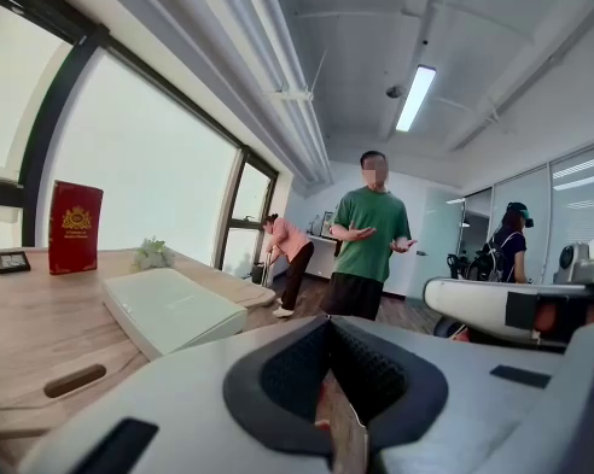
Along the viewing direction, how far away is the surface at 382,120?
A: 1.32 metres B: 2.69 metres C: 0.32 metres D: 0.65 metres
B

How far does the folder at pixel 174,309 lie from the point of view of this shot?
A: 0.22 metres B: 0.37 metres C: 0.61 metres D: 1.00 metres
B

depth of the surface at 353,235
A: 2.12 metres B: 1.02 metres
B

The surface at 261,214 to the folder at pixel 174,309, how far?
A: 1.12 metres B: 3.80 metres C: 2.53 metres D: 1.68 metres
C

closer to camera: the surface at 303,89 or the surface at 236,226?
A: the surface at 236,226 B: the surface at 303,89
B

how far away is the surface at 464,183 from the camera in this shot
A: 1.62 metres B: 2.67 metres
B

